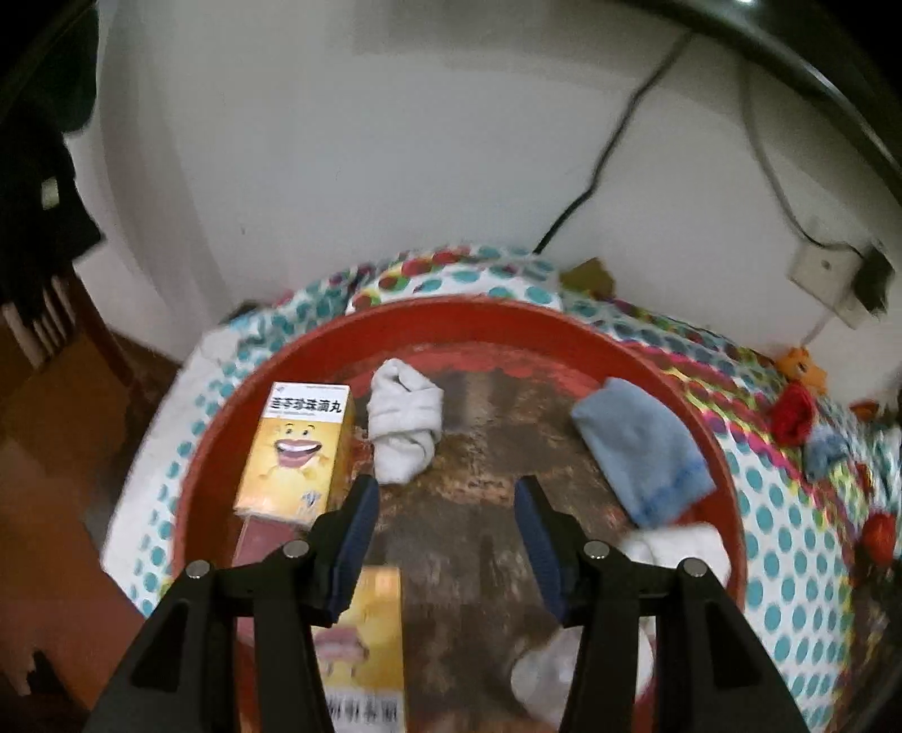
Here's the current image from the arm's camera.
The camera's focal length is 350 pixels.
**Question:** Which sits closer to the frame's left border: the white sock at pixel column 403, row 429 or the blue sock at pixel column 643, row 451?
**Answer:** the white sock

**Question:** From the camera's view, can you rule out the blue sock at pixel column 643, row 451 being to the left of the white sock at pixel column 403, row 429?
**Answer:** yes

